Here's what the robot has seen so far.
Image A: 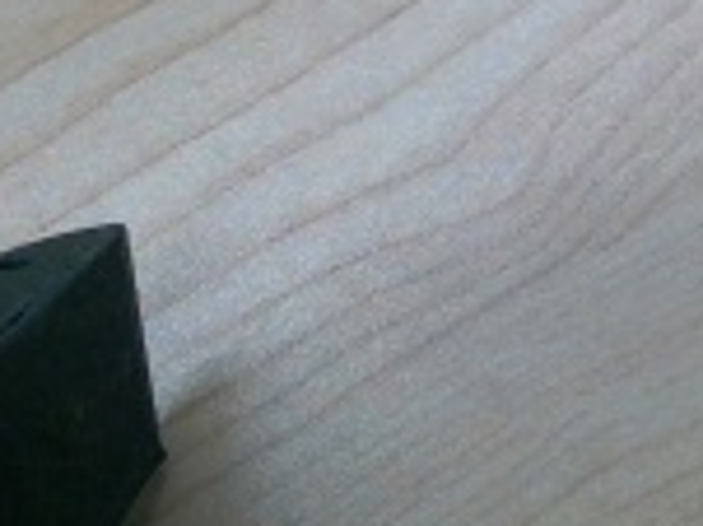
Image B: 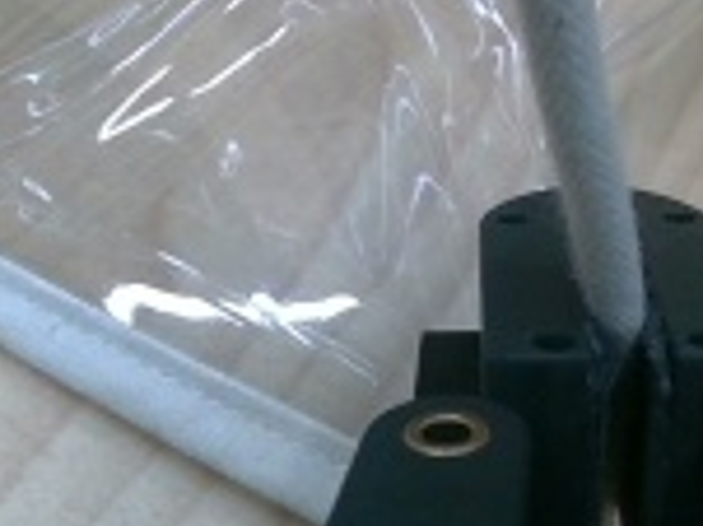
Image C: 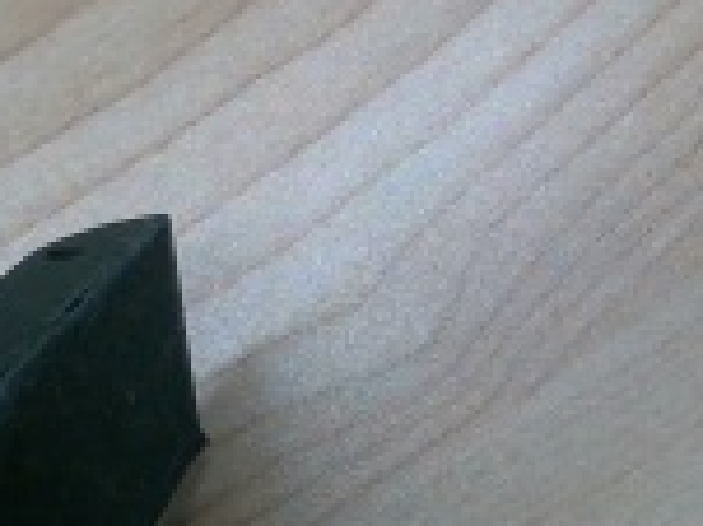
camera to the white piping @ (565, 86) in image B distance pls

78 mm.

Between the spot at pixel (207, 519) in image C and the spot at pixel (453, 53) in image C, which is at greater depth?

The spot at pixel (453, 53) in image C.

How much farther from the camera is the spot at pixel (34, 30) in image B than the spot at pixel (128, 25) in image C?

49 mm.

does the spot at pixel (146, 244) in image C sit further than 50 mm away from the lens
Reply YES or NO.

YES.

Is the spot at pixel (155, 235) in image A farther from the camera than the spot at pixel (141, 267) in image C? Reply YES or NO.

YES.

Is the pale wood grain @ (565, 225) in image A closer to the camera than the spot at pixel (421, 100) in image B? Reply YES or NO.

YES.

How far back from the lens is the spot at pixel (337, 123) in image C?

120 mm.

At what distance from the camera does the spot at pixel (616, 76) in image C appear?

117 mm.

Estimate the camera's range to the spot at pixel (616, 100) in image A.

113 mm.

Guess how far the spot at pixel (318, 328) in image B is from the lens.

146 mm.

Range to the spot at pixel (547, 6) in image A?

120 mm.

